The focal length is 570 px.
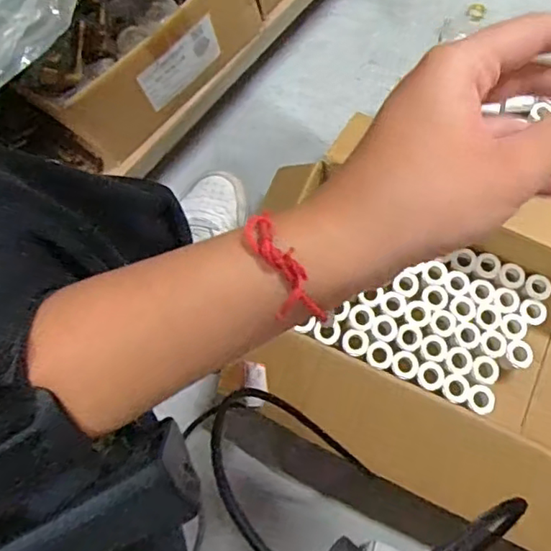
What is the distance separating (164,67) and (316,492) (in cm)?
43.9

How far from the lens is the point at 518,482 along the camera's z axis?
520 millimetres

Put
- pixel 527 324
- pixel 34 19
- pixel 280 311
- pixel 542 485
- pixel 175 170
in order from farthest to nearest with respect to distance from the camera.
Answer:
1. pixel 175 170
2. pixel 527 324
3. pixel 542 485
4. pixel 34 19
5. pixel 280 311

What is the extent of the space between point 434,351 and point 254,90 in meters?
0.379

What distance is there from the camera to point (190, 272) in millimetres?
172

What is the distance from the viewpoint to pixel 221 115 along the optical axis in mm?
693

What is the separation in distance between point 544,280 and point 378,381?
8.18 inches

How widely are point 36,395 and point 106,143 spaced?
40.9cm

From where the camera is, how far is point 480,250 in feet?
1.934

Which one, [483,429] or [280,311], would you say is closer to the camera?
[280,311]

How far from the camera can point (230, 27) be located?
0.543m

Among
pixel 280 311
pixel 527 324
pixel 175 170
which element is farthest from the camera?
pixel 175 170

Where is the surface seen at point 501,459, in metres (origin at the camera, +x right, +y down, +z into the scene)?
(0.206, 0.162, 0.529)

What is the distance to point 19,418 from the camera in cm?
16.7

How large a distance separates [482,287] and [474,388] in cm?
10.1

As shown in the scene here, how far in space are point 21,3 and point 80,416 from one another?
29.6 centimetres

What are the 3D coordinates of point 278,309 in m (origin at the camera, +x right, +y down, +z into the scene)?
(0.002, 0.009, 0.164)

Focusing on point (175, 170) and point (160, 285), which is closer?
point (160, 285)

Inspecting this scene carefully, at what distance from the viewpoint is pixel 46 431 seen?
6.84 inches

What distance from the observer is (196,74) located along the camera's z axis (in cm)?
54.9

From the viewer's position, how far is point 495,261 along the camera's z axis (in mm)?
584

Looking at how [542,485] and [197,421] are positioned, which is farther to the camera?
[197,421]

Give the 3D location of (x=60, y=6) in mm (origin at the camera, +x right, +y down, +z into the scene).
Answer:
(-140, -177, 361)
